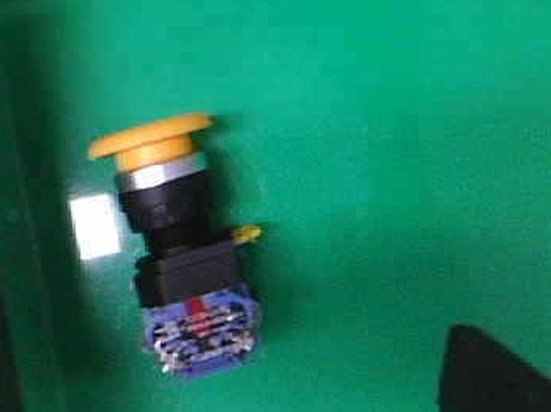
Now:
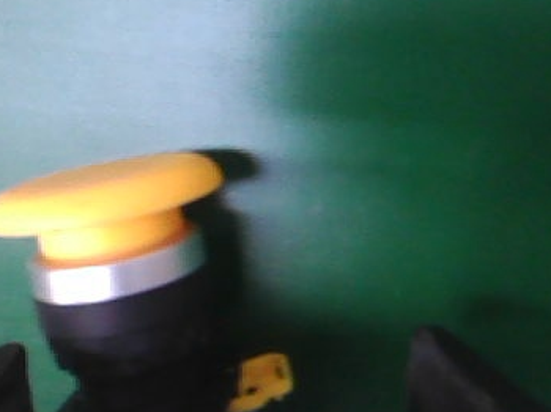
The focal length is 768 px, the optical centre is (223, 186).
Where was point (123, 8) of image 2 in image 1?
out of view
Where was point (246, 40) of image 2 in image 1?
out of view
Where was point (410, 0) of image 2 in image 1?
out of view
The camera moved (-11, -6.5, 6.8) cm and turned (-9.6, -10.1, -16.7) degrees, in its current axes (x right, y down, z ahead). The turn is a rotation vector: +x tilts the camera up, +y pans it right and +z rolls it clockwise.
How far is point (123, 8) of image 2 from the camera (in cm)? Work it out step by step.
Same point in image 1: out of view, so can't triangulate
Depth by eye ≈ 13.8 cm
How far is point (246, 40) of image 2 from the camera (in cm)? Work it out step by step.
Same point in image 1: out of view, so can't triangulate
Depth by eye ≈ 13.4 cm
